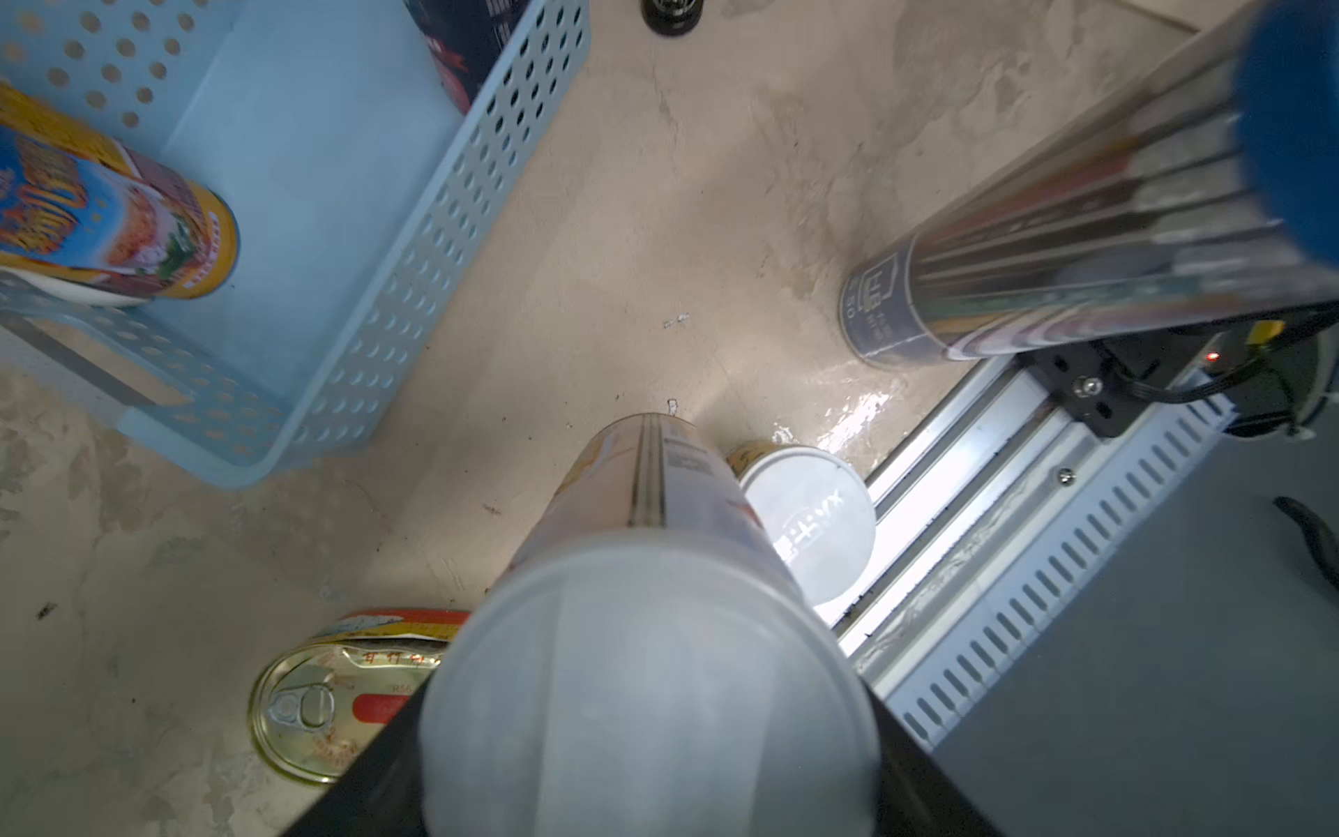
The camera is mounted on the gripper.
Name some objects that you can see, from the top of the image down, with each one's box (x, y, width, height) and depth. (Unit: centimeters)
1. light blue plastic basket: [0, 0, 589, 488], 27.0 cm
2. yellow food can: [249, 609, 219, 174], 22.8 cm

